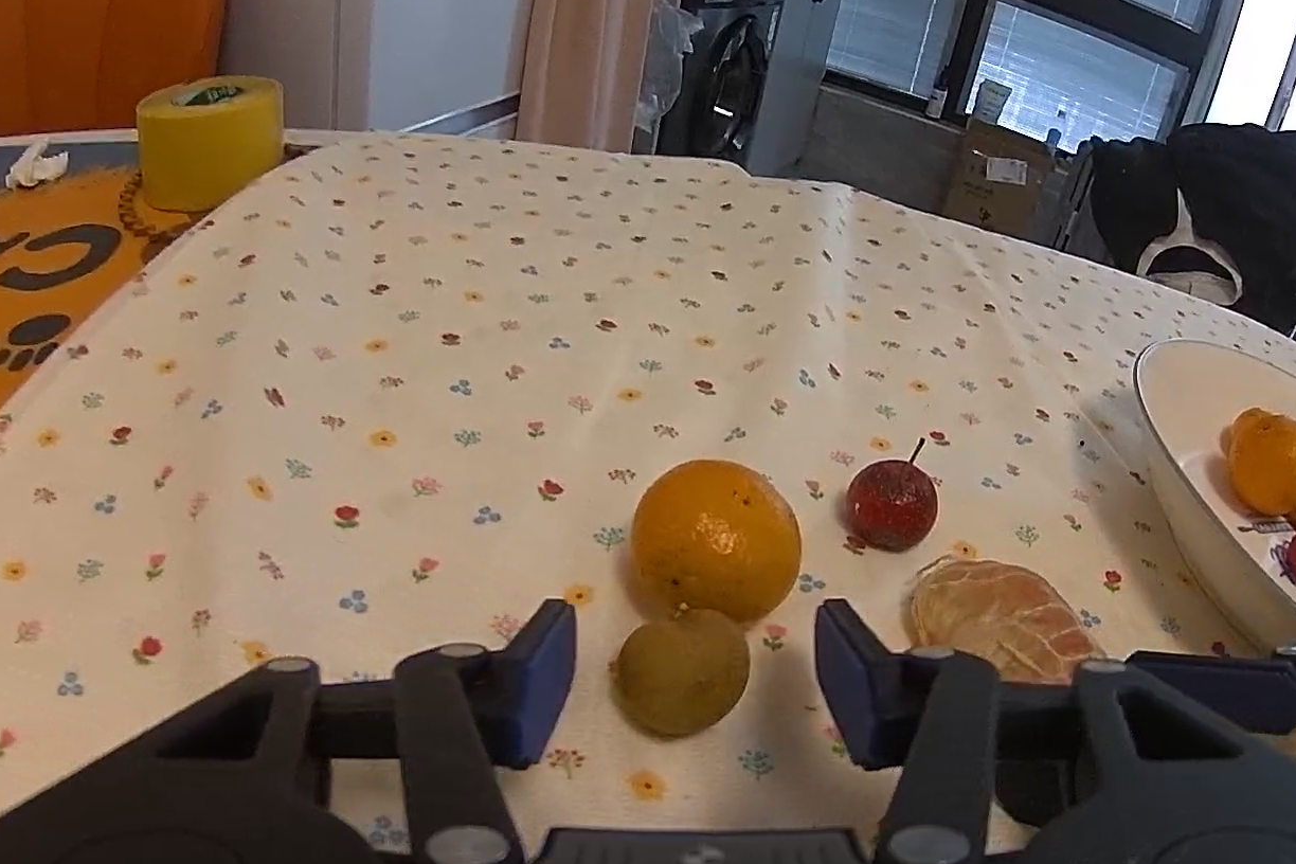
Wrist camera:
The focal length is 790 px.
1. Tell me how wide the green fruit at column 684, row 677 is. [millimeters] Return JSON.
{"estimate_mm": 29}
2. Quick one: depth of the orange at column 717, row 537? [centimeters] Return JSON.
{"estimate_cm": 17.1}
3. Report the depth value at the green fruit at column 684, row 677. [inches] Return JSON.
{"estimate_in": 6.0}
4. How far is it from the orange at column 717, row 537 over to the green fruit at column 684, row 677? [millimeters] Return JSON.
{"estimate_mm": 33}
